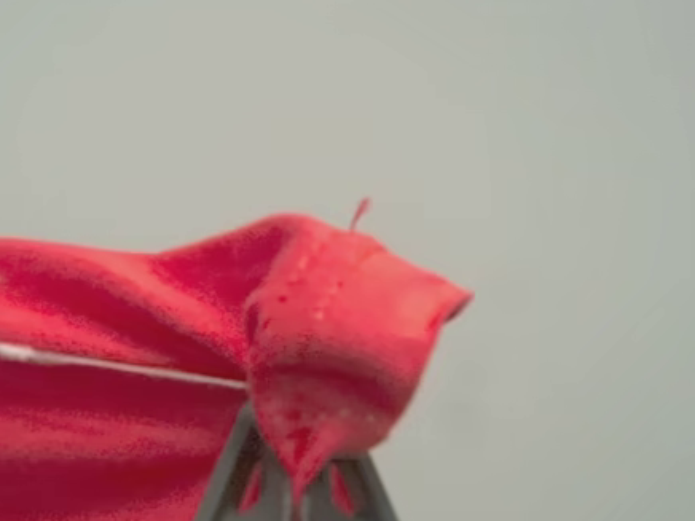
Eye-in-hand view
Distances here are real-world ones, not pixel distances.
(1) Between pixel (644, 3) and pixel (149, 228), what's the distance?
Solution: My estimate is 13.5 in.
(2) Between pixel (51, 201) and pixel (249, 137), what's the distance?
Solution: My estimate is 6.1 in.
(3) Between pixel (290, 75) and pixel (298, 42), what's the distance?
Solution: My estimate is 0.8 in.
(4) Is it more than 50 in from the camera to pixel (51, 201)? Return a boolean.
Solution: false
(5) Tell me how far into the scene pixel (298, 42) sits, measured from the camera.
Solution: 20.1 in.
